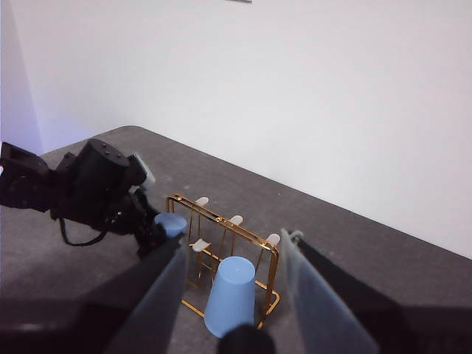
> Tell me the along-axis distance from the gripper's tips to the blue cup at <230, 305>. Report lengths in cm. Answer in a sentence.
The blue cup at <230, 305> lies ahead of the gripper tips, along the gripper axis, by 27.0 cm.
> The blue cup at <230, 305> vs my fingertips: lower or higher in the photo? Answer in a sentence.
In the photo, the blue cup at <230, 305> appears lower than the fingertips.
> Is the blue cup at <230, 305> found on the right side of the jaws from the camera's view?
No
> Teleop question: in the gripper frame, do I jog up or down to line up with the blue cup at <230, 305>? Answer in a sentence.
In the gripper's own frame, the vertical direction toward the blue cup at <230, 305> is down.
